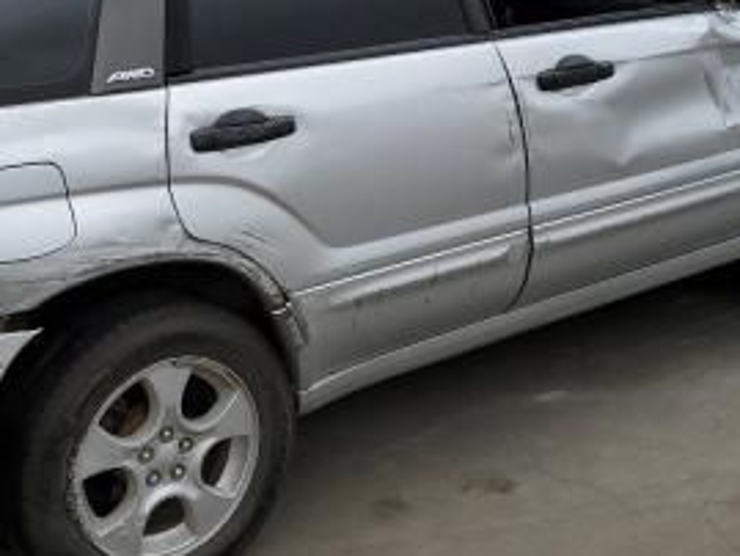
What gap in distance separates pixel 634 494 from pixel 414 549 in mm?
610

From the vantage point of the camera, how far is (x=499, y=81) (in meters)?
3.47

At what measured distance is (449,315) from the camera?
3555mm

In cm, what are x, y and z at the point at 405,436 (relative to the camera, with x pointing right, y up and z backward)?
(10, -45, -401)

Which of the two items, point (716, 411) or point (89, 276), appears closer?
point (89, 276)

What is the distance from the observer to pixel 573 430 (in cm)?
396

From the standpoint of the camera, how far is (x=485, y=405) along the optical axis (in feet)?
13.6

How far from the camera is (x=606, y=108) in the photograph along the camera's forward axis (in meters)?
3.70

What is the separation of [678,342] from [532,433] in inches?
31.8

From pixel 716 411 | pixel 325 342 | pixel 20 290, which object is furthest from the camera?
pixel 716 411

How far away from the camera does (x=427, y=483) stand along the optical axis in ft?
12.2

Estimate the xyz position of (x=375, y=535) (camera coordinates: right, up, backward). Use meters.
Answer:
(0.01, -0.64, -3.49)

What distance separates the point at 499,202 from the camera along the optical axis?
3514mm

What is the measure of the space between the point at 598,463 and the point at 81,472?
148cm

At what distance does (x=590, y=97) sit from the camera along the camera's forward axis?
366 centimetres

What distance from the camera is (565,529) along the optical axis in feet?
11.3

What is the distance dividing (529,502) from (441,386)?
0.77 m

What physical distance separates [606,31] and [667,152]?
39 centimetres

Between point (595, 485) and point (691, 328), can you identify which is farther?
point (691, 328)

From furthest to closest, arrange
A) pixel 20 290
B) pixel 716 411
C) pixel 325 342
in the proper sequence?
1. pixel 716 411
2. pixel 325 342
3. pixel 20 290

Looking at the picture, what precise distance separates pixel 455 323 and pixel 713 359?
3.86ft

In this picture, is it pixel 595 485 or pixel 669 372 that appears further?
pixel 669 372

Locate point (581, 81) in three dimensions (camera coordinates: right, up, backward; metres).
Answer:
(0.56, 0.52, -3.63)
